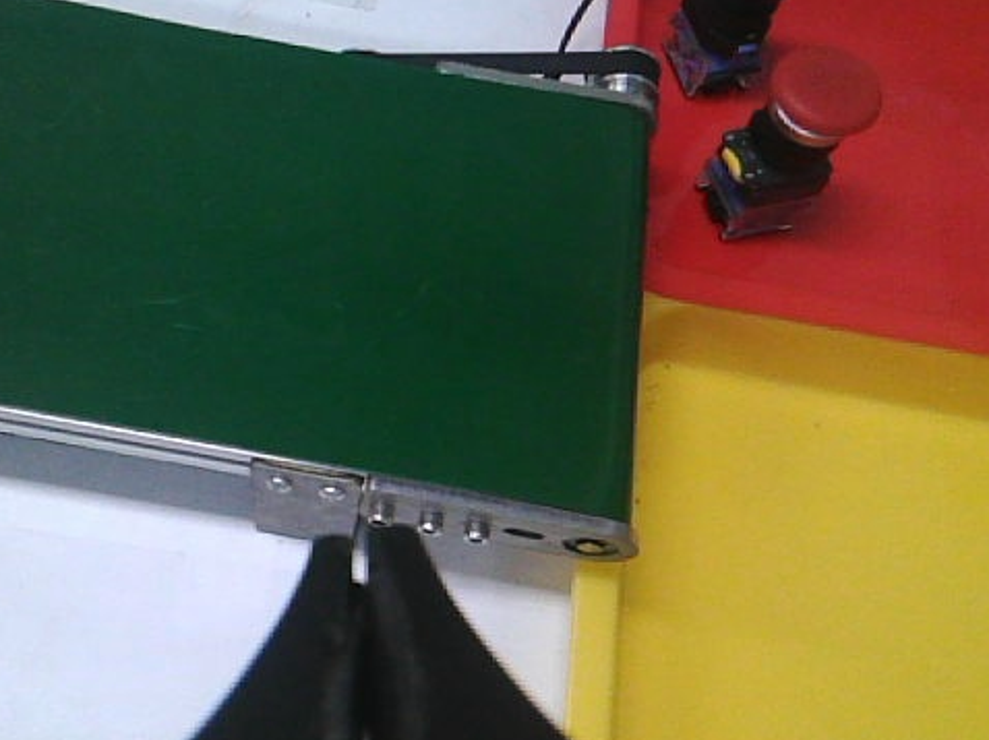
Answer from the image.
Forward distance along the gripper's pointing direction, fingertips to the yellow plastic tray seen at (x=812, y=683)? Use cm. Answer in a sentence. That'd be 18.1 centimetres.
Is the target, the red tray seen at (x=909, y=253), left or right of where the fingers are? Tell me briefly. Right, judging by the image.
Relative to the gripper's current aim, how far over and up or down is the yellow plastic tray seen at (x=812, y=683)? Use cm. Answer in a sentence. Shift 14.6 centimetres to the right and 15.7 centimetres down.
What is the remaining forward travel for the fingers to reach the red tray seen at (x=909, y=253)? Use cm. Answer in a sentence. It's 30.6 centimetres.
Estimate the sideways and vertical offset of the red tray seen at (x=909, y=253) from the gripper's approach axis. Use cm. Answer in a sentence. To line the gripper up with the red tray seen at (x=909, y=253) in its own frame, it should move 21.9 centimetres to the right and 4.5 centimetres down.
